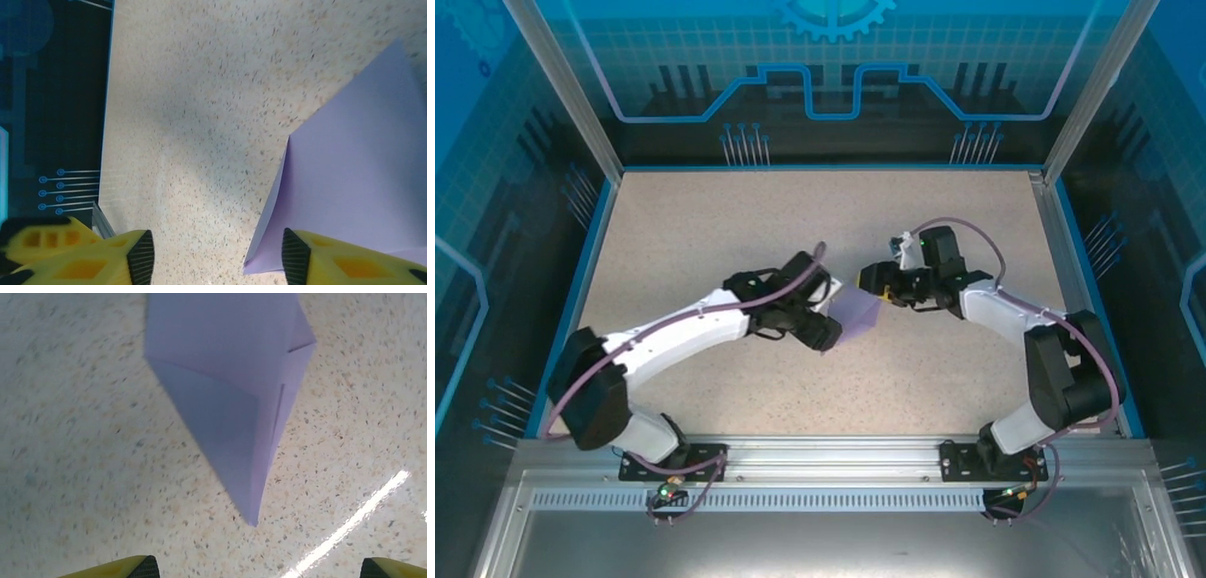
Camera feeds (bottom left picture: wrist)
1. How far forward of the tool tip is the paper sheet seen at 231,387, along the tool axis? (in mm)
143
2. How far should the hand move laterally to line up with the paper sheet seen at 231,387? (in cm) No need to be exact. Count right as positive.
-2
